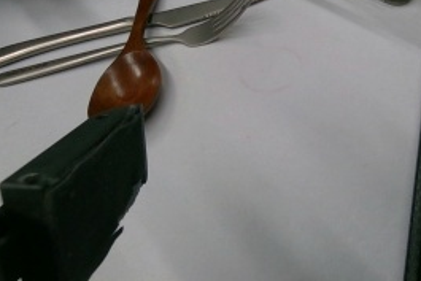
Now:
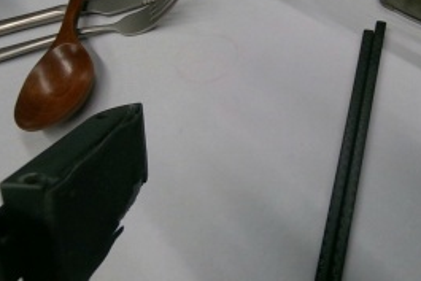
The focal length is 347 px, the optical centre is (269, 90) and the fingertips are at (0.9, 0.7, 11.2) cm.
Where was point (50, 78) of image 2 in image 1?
[120, 82]
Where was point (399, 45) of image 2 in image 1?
out of view
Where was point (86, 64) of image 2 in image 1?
[154, 70]
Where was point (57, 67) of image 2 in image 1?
[128, 72]
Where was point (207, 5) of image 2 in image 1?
[267, 20]
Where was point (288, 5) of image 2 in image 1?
[348, 21]
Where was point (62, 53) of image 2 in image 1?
[132, 58]
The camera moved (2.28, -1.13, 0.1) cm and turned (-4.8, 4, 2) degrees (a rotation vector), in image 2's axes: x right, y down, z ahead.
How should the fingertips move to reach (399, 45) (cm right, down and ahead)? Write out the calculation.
Match in image 1: out of view, so can't triangulate
Depth by eye ~ 19.9 cm
Right of the camera = (x - centre x) * depth / focal length = (399 - 269) * 19.9 / 347 = 7.5 cm
Down from the camera = (y - centre y) * depth / focal length = (45 - 90) * 19.9 / 347 = -2.6 cm
From the fingertips = (right, down, depth) - fingertips = (7.5, -2.6, 19.9) - (0.9, 0.7, 11.2) = (6.6, -3.3, 8.7) cm
Between the fingers? no
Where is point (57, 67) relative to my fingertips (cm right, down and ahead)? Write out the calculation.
Match in image 1: (128, 72)
Lens distortion: small
Corrected for the turn = (128, 72) rotated by (4.8, -4, -2) degrees = (97, 47)
Shift in x = 97 - 57 = 40 px
Pixels from centre = 97 - 269 = -172 px
Depth = (focal length * move right - pixels from centre * move ahead) / shift = (347 * 2.28 - (-172) * 0.1) / 40 = (791.16 - (-17.2)) / 40 = 808.36 / 40 = 20.2 cm
Right of the camera ~ -12.5 cm
Down from the camera ~ -1.4 cm
From the fingertips = (right, down, depth) - fingertips = (-12.5, -1.4, 20.2) - (0.9, 0.7, 11.2) = (-13.4, -2.1, 9.0) cm
Between the fingers? no
